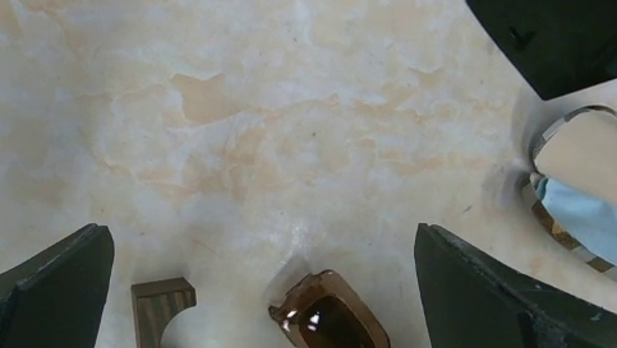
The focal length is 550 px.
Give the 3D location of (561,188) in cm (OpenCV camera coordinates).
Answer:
(17.1, 1.0, 39.0)

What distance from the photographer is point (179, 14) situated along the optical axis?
299 mm

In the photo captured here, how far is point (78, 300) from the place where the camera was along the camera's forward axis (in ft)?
0.392

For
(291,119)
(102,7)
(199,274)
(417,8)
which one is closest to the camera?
(102,7)

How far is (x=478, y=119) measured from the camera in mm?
382

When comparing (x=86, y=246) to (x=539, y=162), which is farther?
(x=539, y=162)

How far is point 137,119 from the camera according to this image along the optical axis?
291 mm

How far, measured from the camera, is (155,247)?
0.972 feet

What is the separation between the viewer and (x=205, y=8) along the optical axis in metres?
0.305

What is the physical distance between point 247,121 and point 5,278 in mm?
224

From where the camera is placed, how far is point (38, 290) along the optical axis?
0.321 feet

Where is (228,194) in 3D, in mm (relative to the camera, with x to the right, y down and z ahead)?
(-46, 12, 312)

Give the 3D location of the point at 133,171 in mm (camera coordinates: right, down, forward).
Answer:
(-95, -1, 291)

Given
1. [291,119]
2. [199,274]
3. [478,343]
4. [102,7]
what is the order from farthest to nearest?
[291,119] → [199,274] → [102,7] → [478,343]

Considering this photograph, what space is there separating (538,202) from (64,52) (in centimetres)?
29.3

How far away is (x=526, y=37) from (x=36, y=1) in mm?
297

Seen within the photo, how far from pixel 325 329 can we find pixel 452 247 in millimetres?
197

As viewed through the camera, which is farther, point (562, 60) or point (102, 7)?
point (562, 60)

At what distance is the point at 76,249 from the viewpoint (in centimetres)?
11.9

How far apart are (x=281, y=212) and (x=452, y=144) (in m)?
0.128

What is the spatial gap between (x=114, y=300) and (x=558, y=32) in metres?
0.307

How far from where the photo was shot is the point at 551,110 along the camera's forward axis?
1.335ft

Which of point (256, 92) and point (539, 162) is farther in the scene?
point (539, 162)
